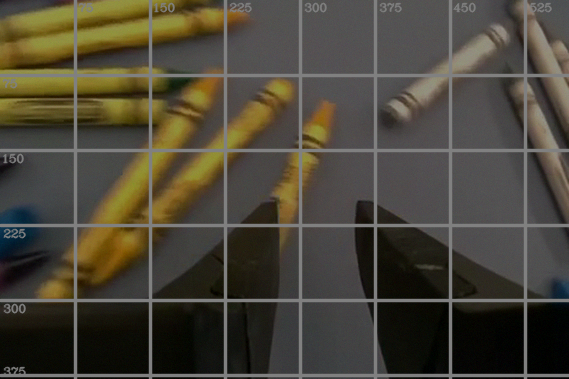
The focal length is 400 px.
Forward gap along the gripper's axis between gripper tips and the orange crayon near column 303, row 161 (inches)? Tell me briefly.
1.3 inches more.
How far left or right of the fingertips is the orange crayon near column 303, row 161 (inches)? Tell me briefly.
Maybe 0.1 inches left.
